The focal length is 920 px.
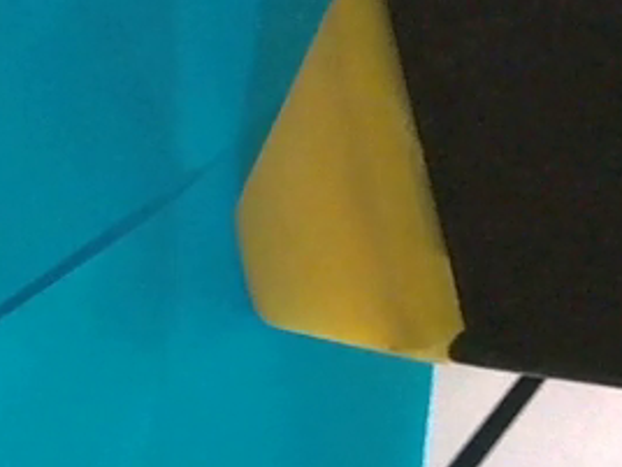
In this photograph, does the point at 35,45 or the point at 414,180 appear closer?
the point at 414,180

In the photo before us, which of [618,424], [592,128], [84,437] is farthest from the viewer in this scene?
[618,424]

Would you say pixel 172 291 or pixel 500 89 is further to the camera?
pixel 172 291

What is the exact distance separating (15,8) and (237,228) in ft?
0.151

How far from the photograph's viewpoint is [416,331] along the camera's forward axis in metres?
0.080

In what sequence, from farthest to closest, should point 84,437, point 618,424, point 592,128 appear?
point 618,424 → point 84,437 → point 592,128

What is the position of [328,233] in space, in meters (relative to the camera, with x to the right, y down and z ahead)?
(0.002, 0.000, 0.092)

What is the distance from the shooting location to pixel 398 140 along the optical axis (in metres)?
0.082

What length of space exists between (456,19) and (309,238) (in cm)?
2.8

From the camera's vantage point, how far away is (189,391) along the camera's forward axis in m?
0.122

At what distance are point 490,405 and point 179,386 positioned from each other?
53 mm

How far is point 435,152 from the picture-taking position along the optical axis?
0.261ft

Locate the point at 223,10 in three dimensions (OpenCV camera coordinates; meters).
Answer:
(-0.014, -0.035, 0.148)

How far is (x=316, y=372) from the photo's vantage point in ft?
0.409

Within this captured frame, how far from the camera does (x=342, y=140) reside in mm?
86

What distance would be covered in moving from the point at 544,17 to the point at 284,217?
0.038 meters

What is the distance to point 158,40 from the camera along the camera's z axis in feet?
0.470

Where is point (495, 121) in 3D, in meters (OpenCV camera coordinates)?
(0.015, -0.009, 0.076)

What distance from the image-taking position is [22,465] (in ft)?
0.373

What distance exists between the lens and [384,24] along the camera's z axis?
8.3 centimetres

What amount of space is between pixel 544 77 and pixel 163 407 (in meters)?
0.070

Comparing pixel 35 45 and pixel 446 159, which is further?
pixel 35 45

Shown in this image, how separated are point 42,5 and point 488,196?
88mm
